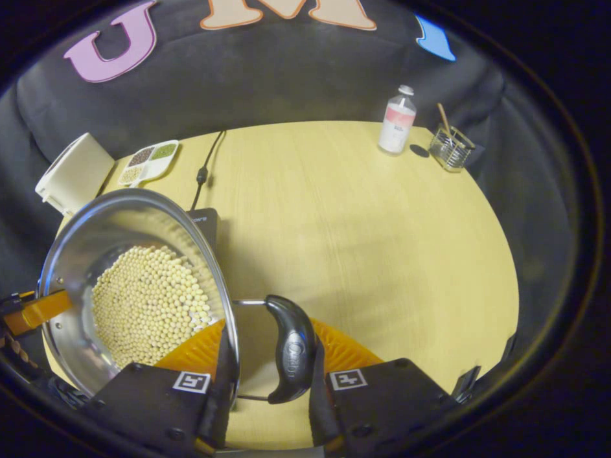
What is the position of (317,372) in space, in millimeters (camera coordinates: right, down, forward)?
(10, 73, 74)

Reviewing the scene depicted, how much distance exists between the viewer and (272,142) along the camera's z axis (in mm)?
446

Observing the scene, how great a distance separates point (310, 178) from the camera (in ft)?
1.255

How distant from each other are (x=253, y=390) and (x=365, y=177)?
44.2 cm

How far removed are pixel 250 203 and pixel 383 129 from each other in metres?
0.344

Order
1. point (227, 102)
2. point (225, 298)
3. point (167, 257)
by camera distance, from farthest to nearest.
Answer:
point (227, 102) → point (167, 257) → point (225, 298)

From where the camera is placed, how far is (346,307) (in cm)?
26.0

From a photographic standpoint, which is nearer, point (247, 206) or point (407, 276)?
point (407, 276)

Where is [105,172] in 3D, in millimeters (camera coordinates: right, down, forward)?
(-511, -181, 336)

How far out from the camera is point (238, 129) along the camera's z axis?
1.578ft

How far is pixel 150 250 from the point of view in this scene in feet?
0.603

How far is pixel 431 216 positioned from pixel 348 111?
1.244ft

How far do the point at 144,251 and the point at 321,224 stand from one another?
254mm

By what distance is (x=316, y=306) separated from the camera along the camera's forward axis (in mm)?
257

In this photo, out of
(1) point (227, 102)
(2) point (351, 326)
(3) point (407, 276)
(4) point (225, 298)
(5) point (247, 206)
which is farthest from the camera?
(1) point (227, 102)

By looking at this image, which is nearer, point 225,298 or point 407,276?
point 225,298

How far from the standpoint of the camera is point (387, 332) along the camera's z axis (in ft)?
0.789

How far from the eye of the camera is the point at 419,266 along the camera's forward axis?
11.67 inches

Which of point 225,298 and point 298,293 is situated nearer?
point 225,298

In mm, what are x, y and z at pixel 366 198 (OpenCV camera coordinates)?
(111, -61, 363)

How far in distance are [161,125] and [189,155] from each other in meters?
0.139

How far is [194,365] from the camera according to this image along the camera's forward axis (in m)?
0.066

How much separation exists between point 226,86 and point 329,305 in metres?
0.536
